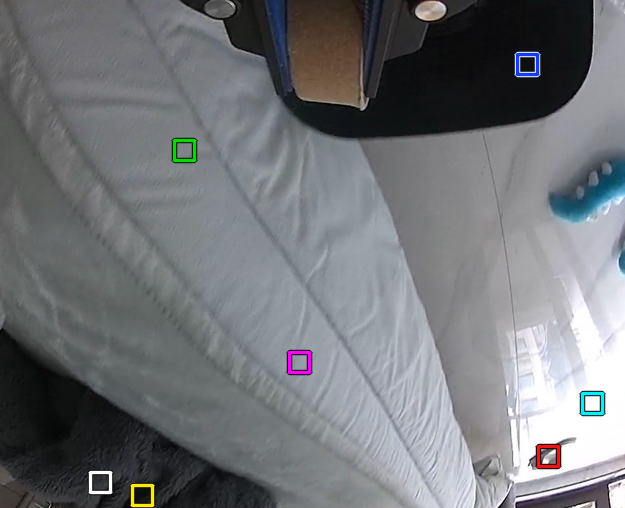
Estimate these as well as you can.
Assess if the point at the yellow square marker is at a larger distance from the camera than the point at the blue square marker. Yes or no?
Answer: Yes
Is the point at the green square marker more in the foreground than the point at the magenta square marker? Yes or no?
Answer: Yes
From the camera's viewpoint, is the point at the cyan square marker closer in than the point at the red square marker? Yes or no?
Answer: Yes
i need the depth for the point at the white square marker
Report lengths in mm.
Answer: 232 millimeters
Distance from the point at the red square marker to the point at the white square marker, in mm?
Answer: 1520 millimeters
